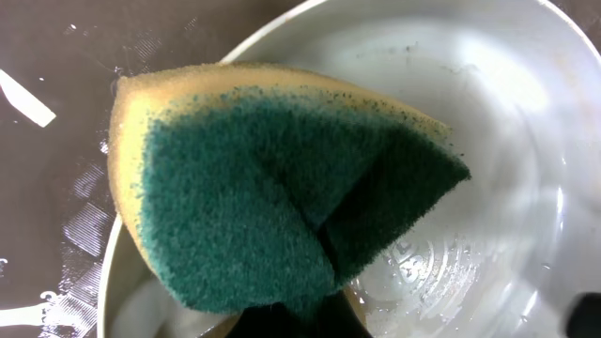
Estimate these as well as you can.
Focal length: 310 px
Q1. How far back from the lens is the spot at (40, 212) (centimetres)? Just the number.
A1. 7.7

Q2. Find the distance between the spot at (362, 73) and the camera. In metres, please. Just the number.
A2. 0.090

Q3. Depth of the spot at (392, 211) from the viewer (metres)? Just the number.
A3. 0.069

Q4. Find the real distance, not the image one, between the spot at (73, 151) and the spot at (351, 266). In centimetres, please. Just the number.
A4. 7.4

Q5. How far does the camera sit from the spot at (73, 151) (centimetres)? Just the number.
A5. 7.6

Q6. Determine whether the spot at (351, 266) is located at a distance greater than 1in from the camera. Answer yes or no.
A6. Yes.

